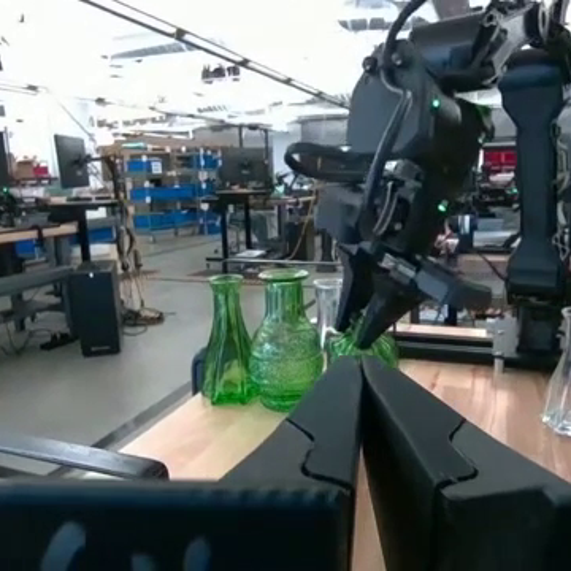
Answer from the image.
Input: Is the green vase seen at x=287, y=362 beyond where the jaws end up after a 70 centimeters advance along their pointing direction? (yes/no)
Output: No
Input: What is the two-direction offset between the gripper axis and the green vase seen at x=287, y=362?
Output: Left by 4.0 centimeters; down by 18.3 centimeters
